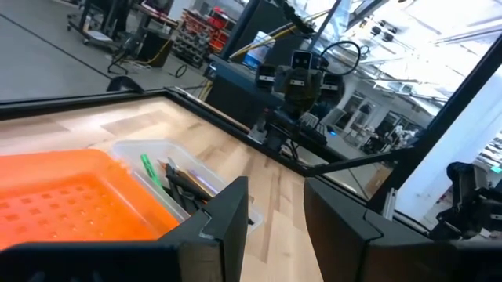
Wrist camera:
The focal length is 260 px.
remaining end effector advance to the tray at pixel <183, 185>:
24.0 cm
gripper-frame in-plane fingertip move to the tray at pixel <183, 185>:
left by 11.6 cm / down by 13.4 cm
